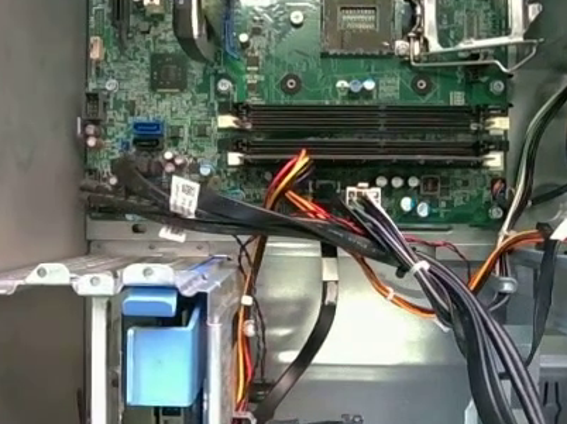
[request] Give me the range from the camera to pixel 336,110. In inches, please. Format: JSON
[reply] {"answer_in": 12.4}
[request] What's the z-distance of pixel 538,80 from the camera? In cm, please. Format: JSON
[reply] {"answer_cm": 32.8}
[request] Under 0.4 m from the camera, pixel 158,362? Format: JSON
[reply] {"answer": true}
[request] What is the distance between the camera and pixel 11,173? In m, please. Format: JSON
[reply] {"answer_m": 0.247}
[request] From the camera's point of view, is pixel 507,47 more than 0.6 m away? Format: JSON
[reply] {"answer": false}
